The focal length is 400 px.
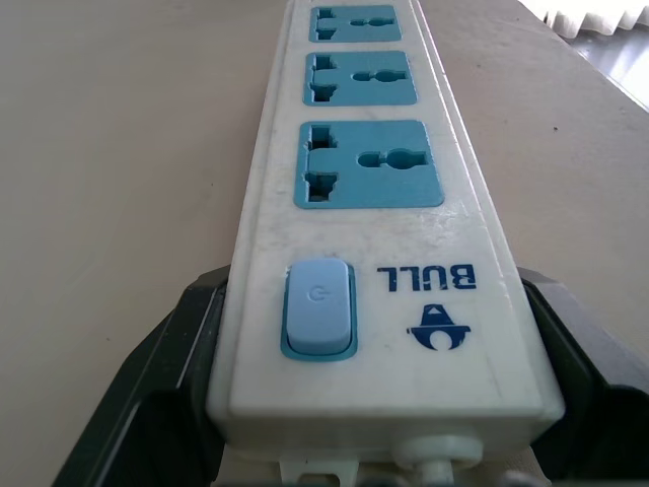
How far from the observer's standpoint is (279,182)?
92mm

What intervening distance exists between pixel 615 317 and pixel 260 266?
95mm

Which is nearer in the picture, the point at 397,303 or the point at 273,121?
the point at 397,303

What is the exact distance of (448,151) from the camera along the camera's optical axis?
96 millimetres

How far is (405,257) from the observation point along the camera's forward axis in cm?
7.6

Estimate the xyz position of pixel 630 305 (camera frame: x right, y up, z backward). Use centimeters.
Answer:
(8.3, -1.7, -10.7)

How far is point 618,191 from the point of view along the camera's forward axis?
0.448 ft

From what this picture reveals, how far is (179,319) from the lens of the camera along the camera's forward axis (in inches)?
2.82

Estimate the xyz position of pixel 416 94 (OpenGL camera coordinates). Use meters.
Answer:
(0.026, 0.043, -0.113)

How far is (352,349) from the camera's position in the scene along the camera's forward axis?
65mm

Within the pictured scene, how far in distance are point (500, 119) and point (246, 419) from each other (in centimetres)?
15.9

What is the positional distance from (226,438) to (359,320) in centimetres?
3.0

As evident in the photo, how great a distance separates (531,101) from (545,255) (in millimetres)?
89

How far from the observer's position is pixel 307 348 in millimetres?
65

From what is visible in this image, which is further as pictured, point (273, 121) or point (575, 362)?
point (273, 121)

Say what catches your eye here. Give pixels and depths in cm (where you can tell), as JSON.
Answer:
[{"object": "table", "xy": [122, 153]}, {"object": "strip", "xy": [380, 254], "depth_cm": 7.6}, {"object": "blue switch", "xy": [317, 307], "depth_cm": 6.7}]

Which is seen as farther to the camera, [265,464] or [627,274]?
[627,274]

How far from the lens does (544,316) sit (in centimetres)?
7.0
